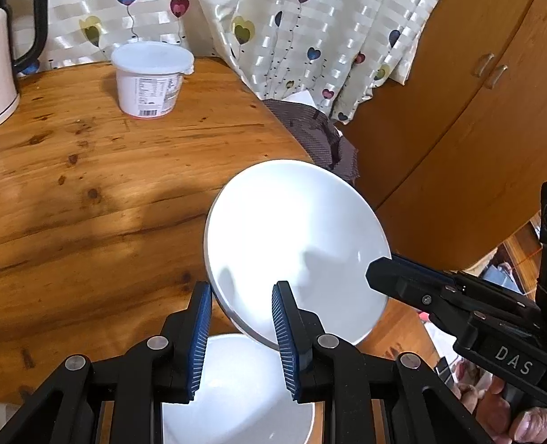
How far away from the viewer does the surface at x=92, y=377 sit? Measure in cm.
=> 5.7 cm
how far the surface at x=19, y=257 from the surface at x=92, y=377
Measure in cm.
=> 22.5 cm
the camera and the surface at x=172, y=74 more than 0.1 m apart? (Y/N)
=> Y
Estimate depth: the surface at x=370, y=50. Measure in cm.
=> 71.5 cm
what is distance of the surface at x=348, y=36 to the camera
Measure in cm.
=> 68.6 cm
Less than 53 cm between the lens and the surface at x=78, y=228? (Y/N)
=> Y
